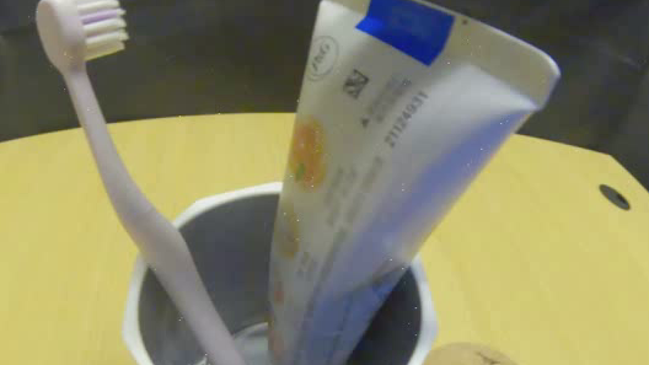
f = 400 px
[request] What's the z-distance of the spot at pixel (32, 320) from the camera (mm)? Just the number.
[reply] 190
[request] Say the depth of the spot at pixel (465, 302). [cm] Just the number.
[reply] 25.4
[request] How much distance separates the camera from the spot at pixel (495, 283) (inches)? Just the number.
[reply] 10.9
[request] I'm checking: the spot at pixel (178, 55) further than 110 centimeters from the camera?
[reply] No.
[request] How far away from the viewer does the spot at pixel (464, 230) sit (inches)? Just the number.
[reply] 12.8
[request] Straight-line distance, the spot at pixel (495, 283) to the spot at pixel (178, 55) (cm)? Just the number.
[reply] 44.2
